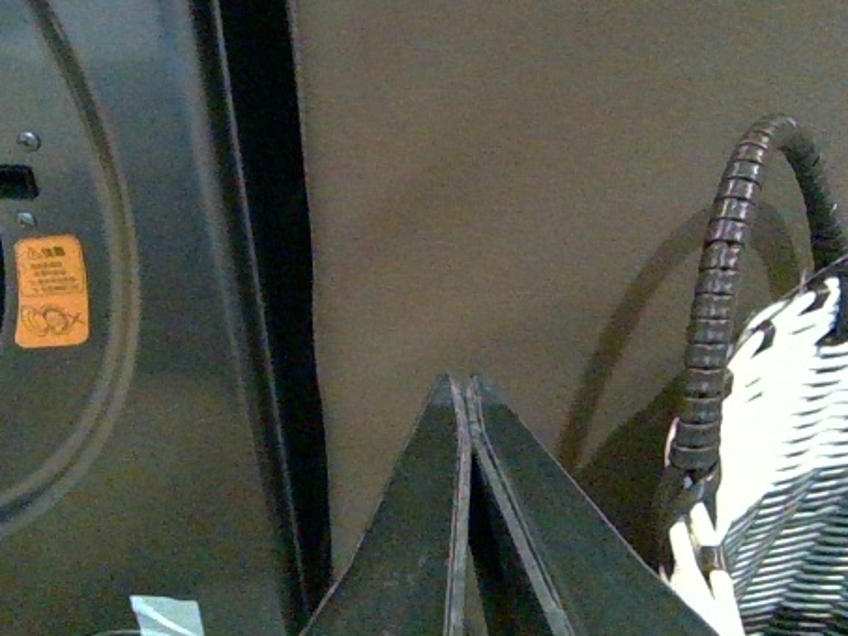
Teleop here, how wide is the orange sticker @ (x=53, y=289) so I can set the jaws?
3.1 cm
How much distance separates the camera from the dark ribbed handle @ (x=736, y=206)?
19.0 cm
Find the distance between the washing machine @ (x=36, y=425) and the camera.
36.1 cm
